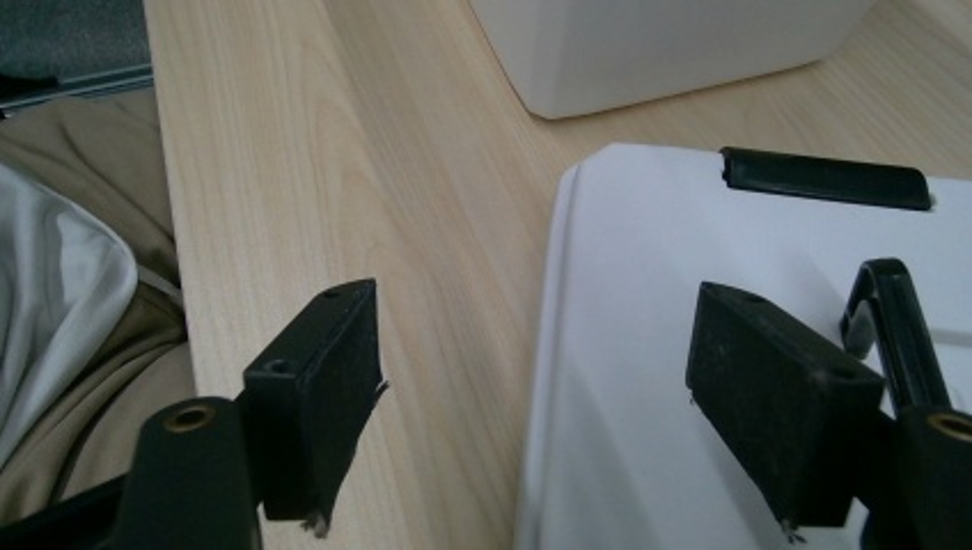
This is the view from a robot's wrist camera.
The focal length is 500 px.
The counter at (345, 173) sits 0.204 m from the camera.
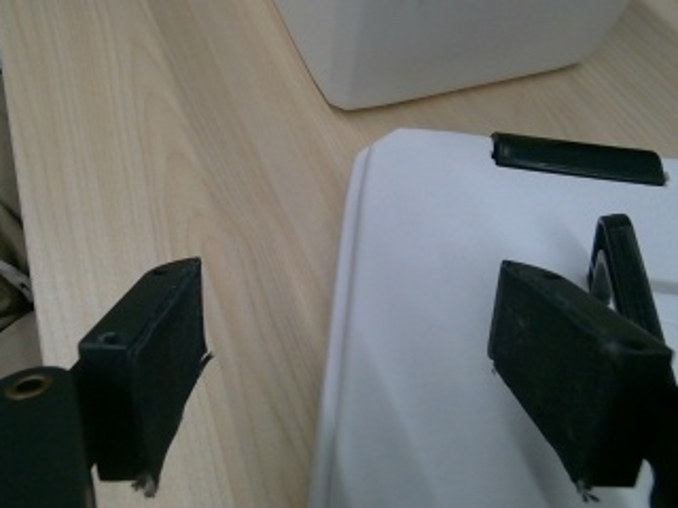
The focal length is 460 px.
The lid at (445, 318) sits 0.152 m from the camera.
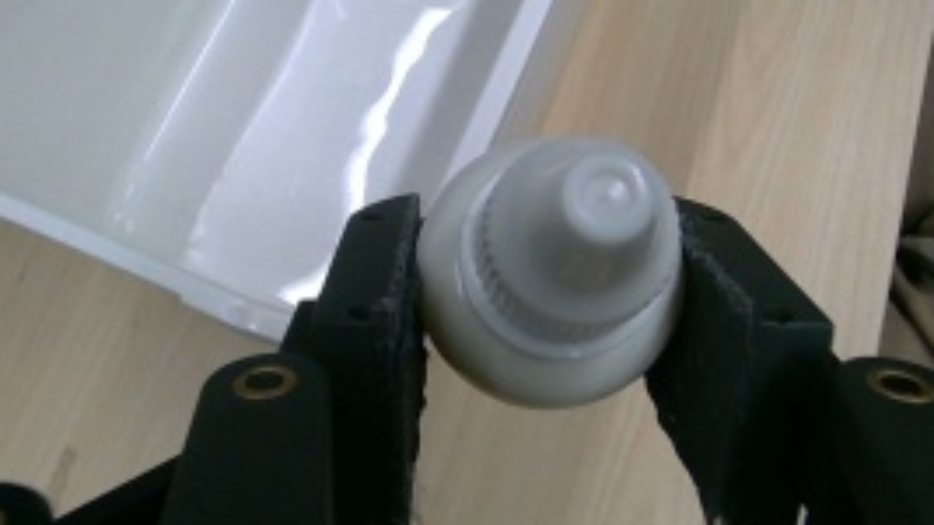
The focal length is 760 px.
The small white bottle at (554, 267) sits 0.079 m from the camera.
